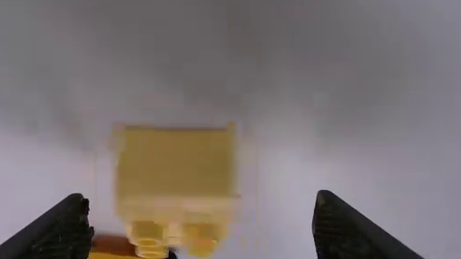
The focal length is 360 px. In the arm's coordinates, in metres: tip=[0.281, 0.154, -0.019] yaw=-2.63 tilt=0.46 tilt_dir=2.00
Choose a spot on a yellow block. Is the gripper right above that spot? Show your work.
Yellow block: pixel (174, 165)
Where the gripper would land: (201, 211)
Gap right in the image ≈ -0.008 m
Gap up in the image ≈ 0.008 m
Image right, in the arm's axes = (cos(yaw), sin(yaw)) = (cos(-2.63), sin(-2.63)) = (-0.872, -0.490)
Image up, in the arm's axes = (-sin(yaw), cos(yaw)) = (0.490, -0.872)
Move = gap right × image right + gap up × image up = -0.008 × (-0.872, -0.490) + 0.008 × (0.490, -0.872) = (0.011, -0.003) m
Goal = tip + move = (0.281, 0.154) + (0.011, -0.003) = (0.292, 0.151) m
Length of the move = √(0.011² + (-0.003)²) = 0.011 m
Lined up (within 0.02 m)? 0.011 < 0.02, so yes
